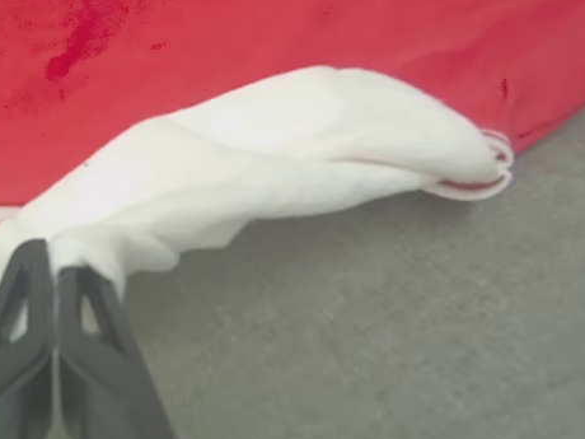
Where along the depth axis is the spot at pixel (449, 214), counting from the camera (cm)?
20.2 centimeters

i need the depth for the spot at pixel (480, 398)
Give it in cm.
16.7 centimeters

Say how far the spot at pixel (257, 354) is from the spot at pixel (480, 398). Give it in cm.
5.2 centimeters

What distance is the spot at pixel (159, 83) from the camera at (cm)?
22.6 centimeters

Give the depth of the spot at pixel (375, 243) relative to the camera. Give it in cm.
19.3 centimeters

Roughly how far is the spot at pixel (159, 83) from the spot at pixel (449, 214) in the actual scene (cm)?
10.5 centimeters

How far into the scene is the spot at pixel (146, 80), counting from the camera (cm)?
22.7 centimeters

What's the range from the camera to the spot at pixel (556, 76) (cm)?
23.4 centimeters

